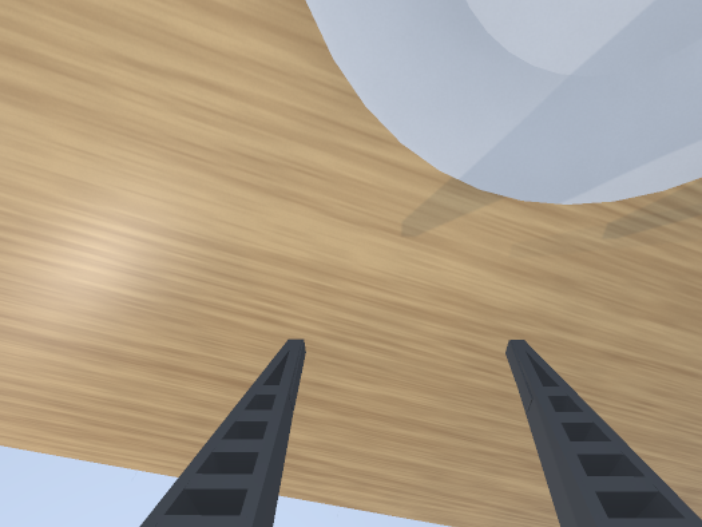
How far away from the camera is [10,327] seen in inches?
7.68

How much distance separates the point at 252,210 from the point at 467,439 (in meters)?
0.19

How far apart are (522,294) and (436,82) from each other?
4.04 inches

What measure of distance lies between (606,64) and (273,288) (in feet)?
0.48

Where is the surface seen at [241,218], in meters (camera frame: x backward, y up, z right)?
(-0.150, 0.018, -0.043)

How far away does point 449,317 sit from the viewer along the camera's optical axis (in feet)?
0.57

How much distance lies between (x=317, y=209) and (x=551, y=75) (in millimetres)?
91

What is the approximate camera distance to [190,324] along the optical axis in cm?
18.6

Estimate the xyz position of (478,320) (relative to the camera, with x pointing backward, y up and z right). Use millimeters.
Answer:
(-173, -27, 60)

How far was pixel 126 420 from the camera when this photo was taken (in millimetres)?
238

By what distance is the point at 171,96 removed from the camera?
12.4 cm

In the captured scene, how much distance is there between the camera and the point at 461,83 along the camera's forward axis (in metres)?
0.10

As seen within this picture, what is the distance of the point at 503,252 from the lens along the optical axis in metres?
0.15

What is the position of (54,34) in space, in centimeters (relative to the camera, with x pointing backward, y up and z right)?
(-11.6, 7.0, -9.0)

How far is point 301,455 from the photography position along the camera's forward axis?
25.1 cm

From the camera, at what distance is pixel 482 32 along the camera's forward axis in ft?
0.34
